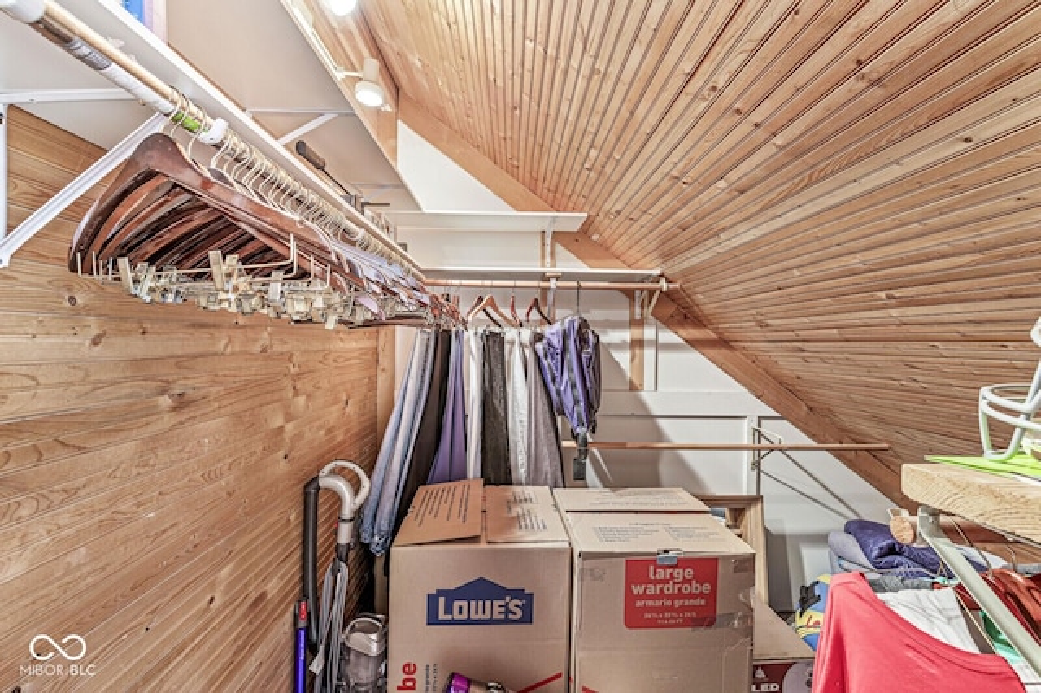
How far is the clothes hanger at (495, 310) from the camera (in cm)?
219.3
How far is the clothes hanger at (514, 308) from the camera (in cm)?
223.6
